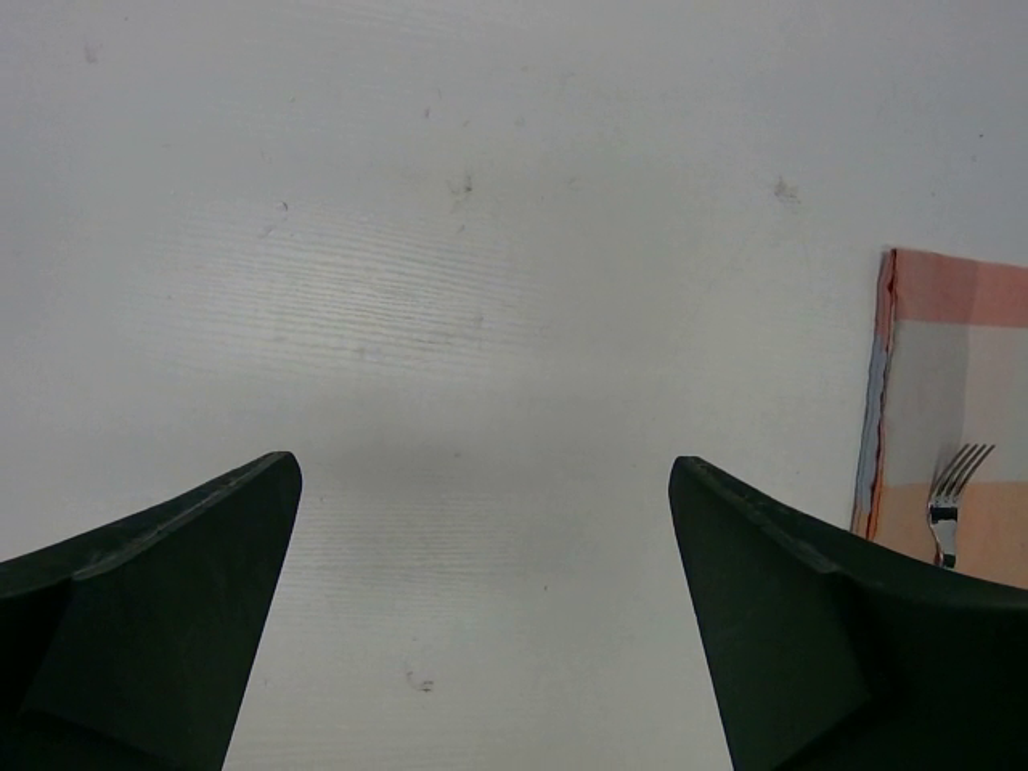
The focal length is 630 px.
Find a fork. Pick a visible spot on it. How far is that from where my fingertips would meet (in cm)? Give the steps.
Where the fingertips would meet: pixel (483, 467), depth ≈ 14.9 cm
Fork: pixel (951, 481), depth ≈ 40.4 cm
Ahead = object depth - fingertip depth = 40.4 - 14.9 = 25.5 cm
Right of the fingertips ≈ 29.5 cm
Down from the fingertips ≈ 3.8 cm
Straight-line distance = √(ahead² + right² + down²) = √(25.5² + 29.5² + 3.8²) = 39.2 cm
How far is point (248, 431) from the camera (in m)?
0.32
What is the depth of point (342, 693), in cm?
33.6
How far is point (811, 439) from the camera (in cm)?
38.5
